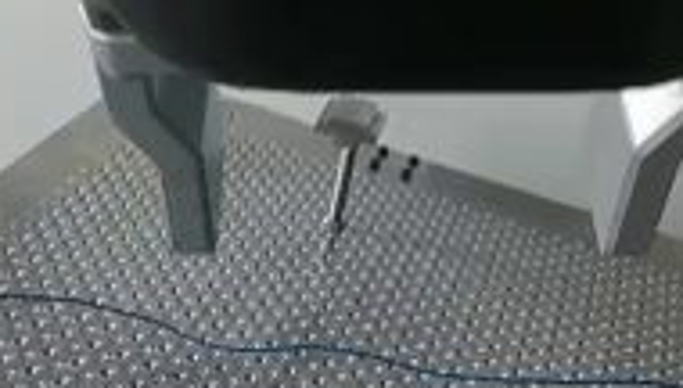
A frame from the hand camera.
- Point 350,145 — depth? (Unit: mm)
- 793 millimeters
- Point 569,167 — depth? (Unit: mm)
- 1437 millimeters
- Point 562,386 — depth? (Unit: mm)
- 753 millimeters
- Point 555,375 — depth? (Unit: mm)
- 759 millimeters
